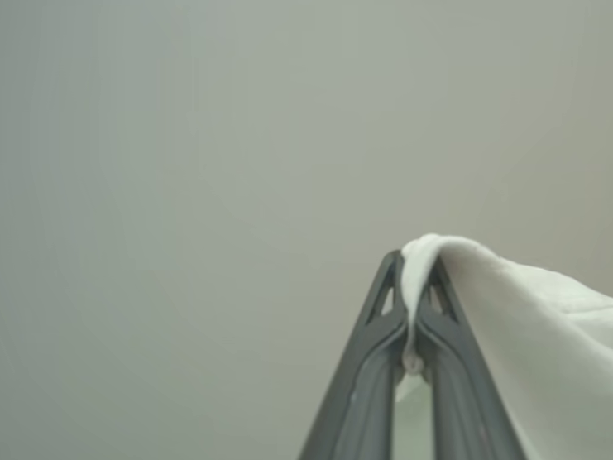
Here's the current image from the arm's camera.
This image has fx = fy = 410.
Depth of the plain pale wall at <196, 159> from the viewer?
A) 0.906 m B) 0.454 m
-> B) 0.454 m
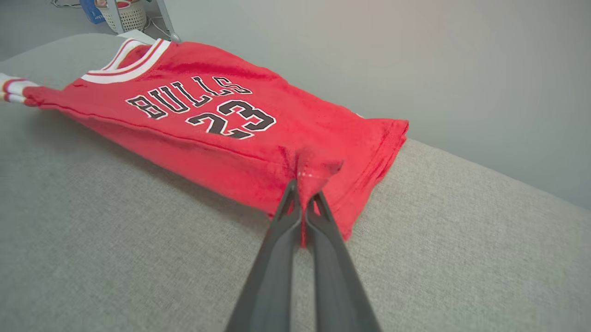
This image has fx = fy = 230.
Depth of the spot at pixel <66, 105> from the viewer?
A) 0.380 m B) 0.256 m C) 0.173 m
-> B) 0.256 m
